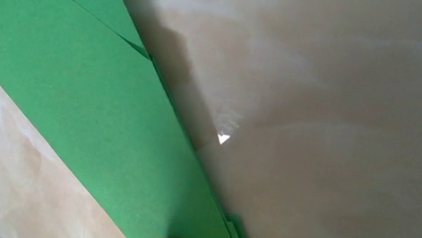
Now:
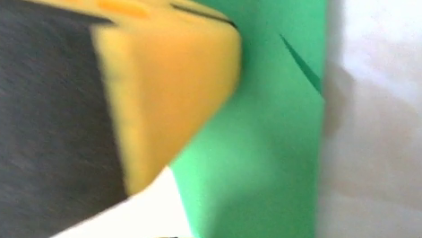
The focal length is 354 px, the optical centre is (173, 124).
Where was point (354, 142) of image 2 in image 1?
[207, 78]
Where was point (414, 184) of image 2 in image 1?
[271, 98]
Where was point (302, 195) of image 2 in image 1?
[192, 152]
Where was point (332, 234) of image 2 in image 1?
[232, 182]
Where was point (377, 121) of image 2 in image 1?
[216, 48]
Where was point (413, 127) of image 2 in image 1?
[245, 40]
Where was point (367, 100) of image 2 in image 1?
[199, 31]
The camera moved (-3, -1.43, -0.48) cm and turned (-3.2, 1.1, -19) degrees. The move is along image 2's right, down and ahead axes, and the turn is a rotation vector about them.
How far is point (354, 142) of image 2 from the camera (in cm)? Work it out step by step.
Same point in image 1: (207, 78)
Lens distortion: small
With the camera's turn undone = (207, 78) rotated by (3.2, -1.1, 19) degrees = (217, 71)
Disparity in x = 217 − 354 = -137 px
Pixels from centre = 217 − 173 = 44 px
Depth = (focal length × move right − pixels from centre × move ahead) ÷ disparity = (354 × (-3) − 44 × (-0.48)) ÷ (-137) = (-1062 − (-21.12)) ÷ (-137) = -1040.88 ÷ (-137) = 7.6 cm
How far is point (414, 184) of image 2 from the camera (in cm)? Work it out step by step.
Same point in image 1: (271, 98)
Lens distortion: small
With the camera's turn undone = (271, 98) rotated by (3.2, -1.1, 19) degrees = (270, 111)
Disparity in x = 270 − 414 = -144 px
Pixels from centre = 270 − 173 = 97 px
Depth = (focal length × move right − pixels from centre × move ahead) ÷ disparity = (354 × (-3) − 97 × (-0.48)) ÷ (-144) = (-1062 − (-46.56)) ÷ (-144) = -1015.44 ÷ (-144) = 7.1 cm
